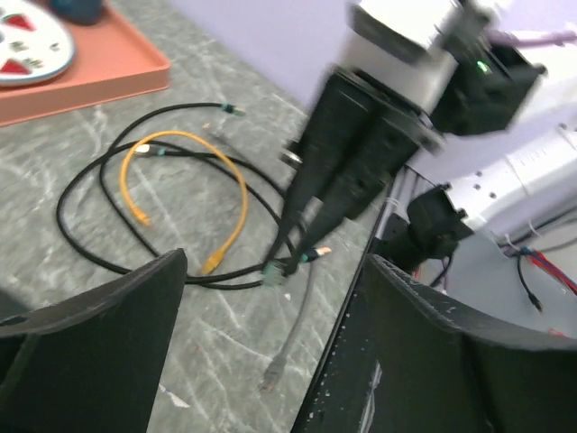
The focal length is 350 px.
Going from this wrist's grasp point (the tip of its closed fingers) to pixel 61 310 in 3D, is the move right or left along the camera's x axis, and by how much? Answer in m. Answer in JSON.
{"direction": "left", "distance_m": 0.048}

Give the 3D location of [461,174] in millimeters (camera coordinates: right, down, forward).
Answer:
(376, -96, 759)

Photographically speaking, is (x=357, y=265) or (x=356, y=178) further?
(x=357, y=265)

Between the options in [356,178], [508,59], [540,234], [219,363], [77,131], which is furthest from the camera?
[540,234]

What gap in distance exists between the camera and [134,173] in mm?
462

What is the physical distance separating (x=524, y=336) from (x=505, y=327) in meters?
0.012

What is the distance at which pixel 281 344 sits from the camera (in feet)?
1.366

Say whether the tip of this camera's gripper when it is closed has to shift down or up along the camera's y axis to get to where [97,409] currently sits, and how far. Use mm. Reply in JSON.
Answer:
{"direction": "down", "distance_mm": 27}

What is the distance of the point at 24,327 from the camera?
0.231ft

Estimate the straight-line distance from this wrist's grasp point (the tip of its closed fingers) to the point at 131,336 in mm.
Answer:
66

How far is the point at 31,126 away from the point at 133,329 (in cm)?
45.5

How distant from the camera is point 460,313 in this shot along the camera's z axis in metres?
0.084

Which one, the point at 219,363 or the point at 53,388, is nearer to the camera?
the point at 53,388

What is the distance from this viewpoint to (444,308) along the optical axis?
88 millimetres

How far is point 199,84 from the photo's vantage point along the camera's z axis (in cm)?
63.4

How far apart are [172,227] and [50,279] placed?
0.462ft

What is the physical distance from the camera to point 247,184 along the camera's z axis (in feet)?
1.776

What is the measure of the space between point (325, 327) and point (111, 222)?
29.2cm

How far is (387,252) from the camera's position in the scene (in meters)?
0.575

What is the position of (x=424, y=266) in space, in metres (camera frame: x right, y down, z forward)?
(0.236, 0.083, 0.608)

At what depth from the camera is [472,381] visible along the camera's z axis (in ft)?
0.196

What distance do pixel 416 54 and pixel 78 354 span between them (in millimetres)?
175

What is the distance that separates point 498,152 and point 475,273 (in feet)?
0.807

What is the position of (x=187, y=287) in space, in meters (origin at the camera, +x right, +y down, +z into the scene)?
(-0.114, 0.079, 0.405)

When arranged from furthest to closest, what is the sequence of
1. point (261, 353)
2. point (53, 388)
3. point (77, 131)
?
point (77, 131)
point (261, 353)
point (53, 388)

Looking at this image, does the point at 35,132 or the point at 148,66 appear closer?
the point at 35,132

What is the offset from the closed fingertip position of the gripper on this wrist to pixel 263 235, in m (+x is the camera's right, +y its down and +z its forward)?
(-0.027, 0.006, 0.349)
